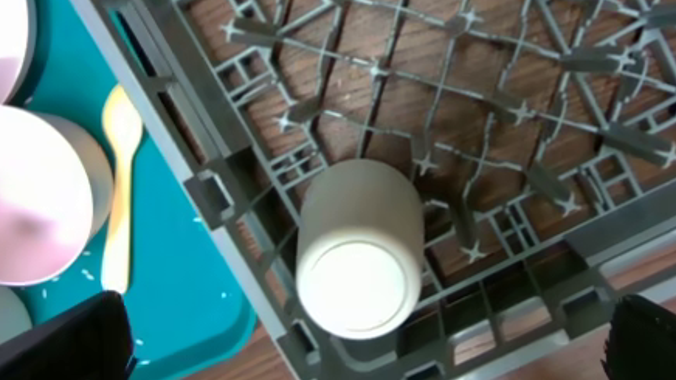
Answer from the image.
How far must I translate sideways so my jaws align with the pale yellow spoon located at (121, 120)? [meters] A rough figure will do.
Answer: left: 0.17
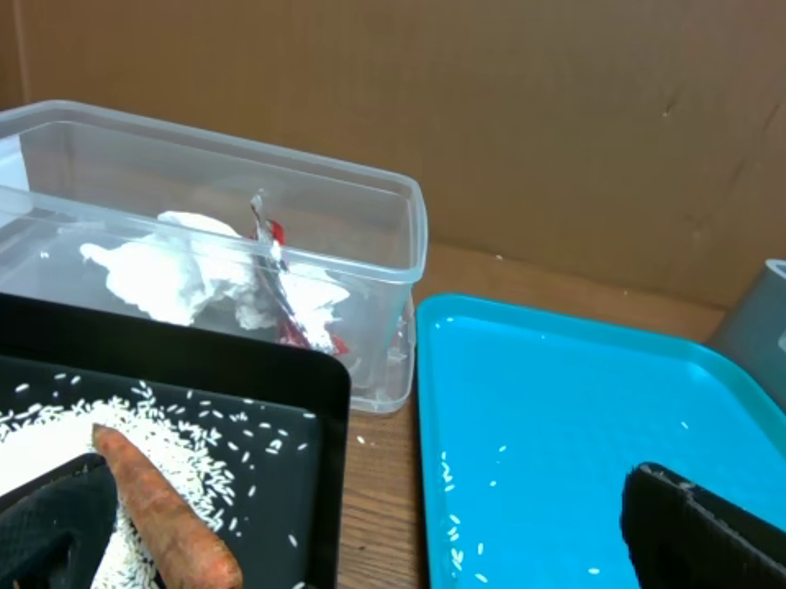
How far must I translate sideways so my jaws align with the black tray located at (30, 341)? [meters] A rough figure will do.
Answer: left: 0.21
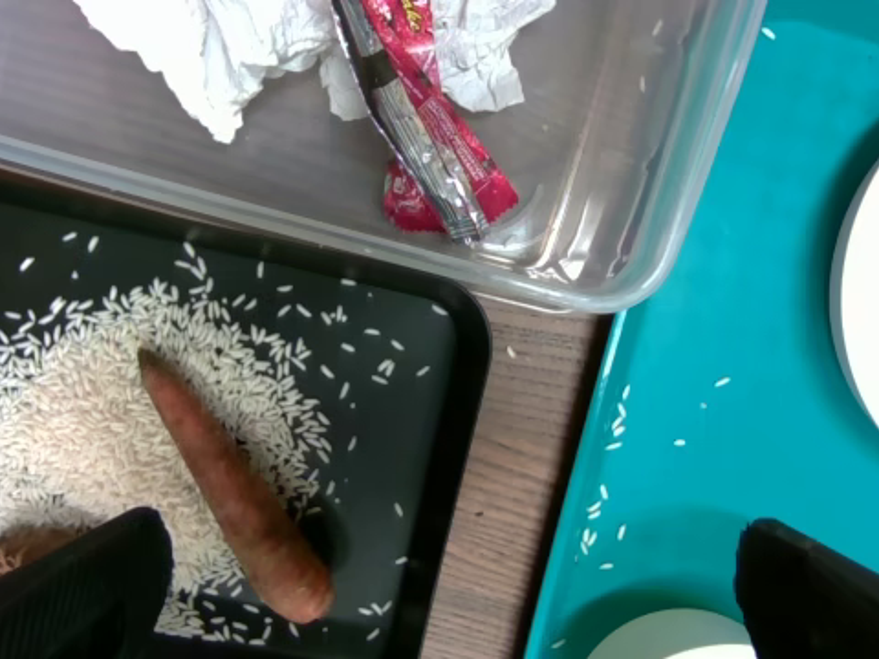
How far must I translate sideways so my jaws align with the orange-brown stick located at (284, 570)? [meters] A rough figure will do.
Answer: left: 0.07
